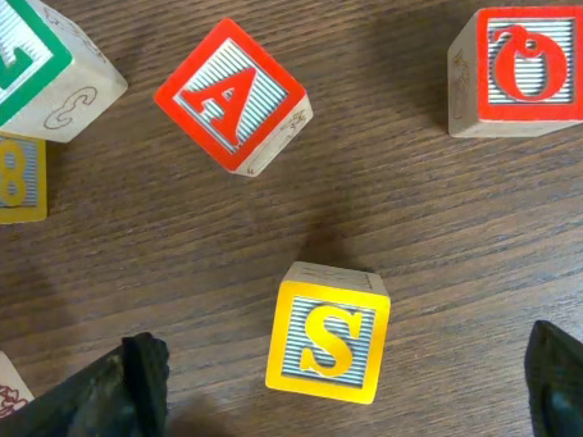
Input: In the gripper's frame, what is the left/right and up/down move toward the red-lettered cube @ <231, 96> in cm? Round it. Positive means left and down.
Output: (+3, -5)
Input: Would the hand remain short of the yellow-bordered cube @ <333, 308> following a 4 centimeters forward move along its axis? Answer yes or no.
Output: no
Input: What's the forward offset of the red-lettered cube @ <231, 96> from the fingertips along the tool axis in cm? Round it.
Output: 4
